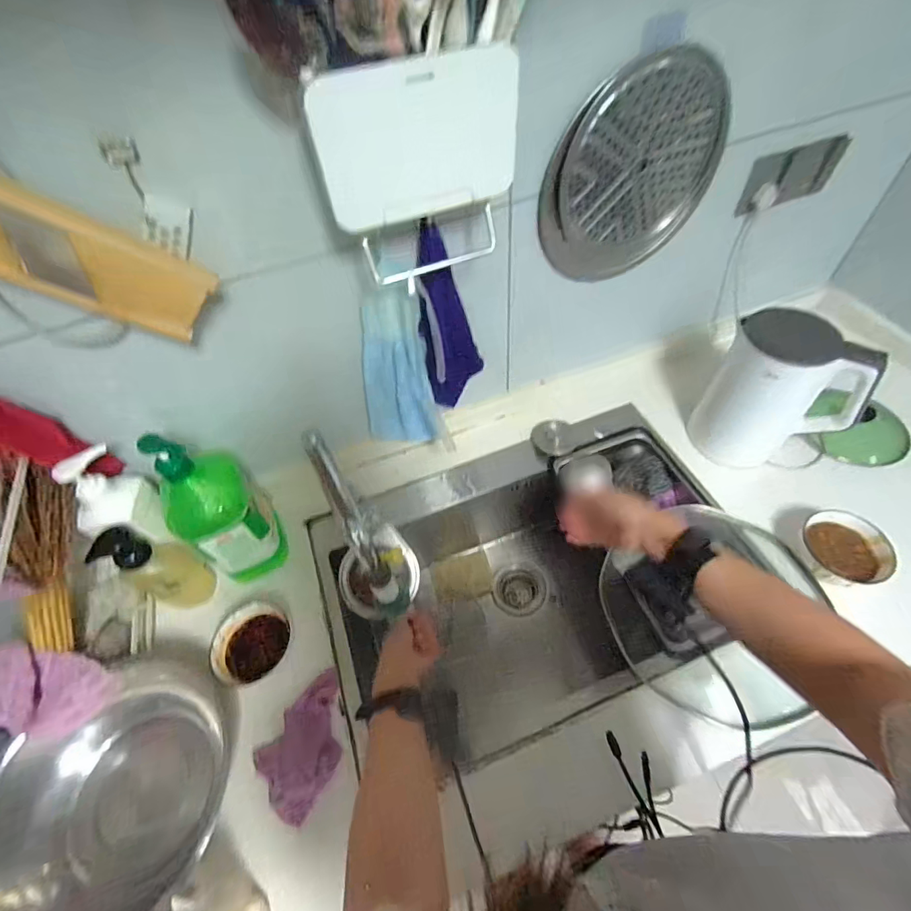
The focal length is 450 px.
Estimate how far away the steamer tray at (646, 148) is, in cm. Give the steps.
Edge pixels: (710, 51), (560, 275)
Actual size ~ 37.0 cm
Size in the image = sqrt((710 - 560)**2 + (275 - 51)**2) = 270 px
Depth = focal length * actual size / size in the image = 450 * 37.0 / 270 = 61.7 cm
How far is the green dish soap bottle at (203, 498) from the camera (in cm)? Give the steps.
Edge pixels: (148, 433), (258, 578)
Actual size ~ 26.5 cm
Size in the image = sqrt((258 - 148)**2 + (578 - 433)**2) = 182 px
Depth = focal length * actual size / size in the image = 450 * 26.5 / 182 = 65.5 cm
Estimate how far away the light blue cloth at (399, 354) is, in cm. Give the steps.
Edge pixels: (383, 286), (407, 442)
Actual size ~ 24.4 cm
Size in the image = sqrt((407 - 383)**2 + (442 - 286)**2) = 158 px
Depth = focal length * actual size / size in the image = 450 * 24.4 / 158 = 69.5 cm
